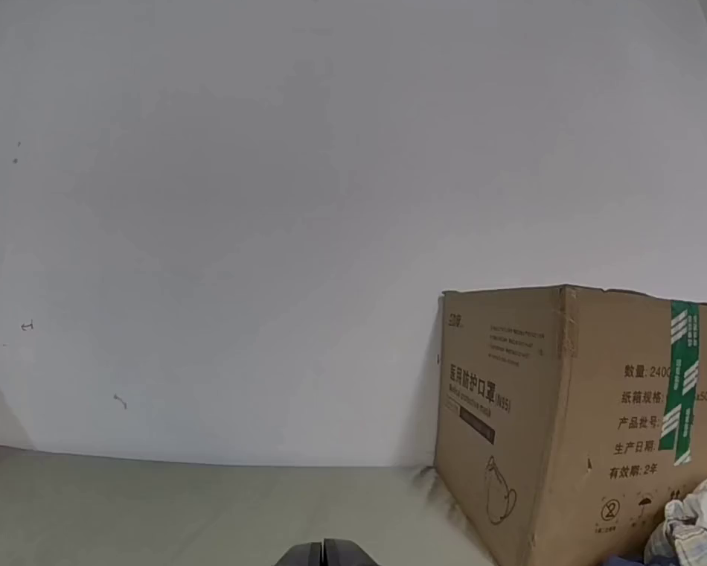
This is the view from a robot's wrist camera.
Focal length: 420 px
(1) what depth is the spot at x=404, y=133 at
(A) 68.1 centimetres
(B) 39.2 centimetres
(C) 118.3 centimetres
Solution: (C) 118.3 centimetres
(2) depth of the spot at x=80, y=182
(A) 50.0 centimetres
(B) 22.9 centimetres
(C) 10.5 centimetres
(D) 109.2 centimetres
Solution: (D) 109.2 centimetres
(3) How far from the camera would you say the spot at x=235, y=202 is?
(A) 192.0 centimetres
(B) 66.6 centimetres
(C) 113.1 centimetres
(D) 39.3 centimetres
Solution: (C) 113.1 centimetres
